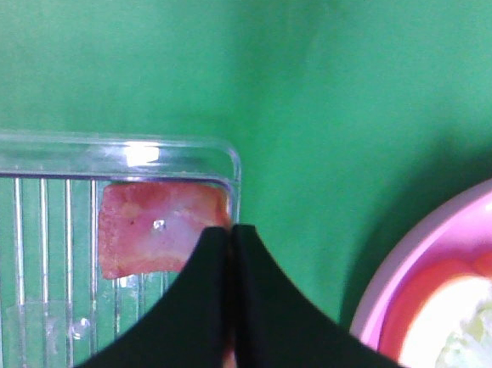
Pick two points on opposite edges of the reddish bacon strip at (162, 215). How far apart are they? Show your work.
Physical size ≈ 4.3 cm
Edges: (160, 182), (166, 271)
Apparent size = √((166 − 160)² + (271 − 182)²) = 89 px
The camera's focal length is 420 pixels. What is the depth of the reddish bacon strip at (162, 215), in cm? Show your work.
Distance from the camera = focal length × physical size ÷ apparent size = 420 × 4.3 ÷ 89 = 20.3 cm
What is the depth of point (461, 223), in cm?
19.0
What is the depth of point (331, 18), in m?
0.18
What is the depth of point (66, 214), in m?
0.19
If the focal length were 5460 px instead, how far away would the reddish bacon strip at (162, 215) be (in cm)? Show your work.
Distance from the camera = focal length × physical size ÷ apparent size = 5460 × 4.3 ÷ 89 = 263.8 cm
